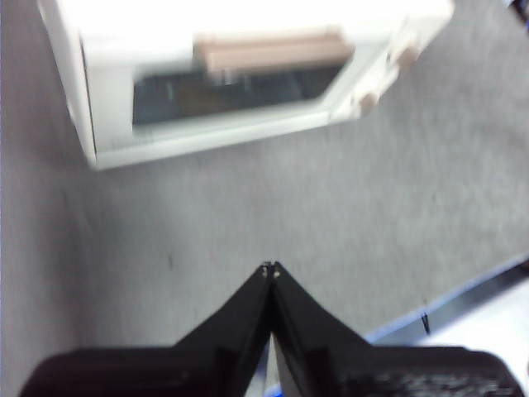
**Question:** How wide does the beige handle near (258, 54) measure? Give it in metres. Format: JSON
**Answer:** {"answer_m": 0.023}

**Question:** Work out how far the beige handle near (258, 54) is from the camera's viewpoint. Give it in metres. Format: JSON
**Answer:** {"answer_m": 0.281}

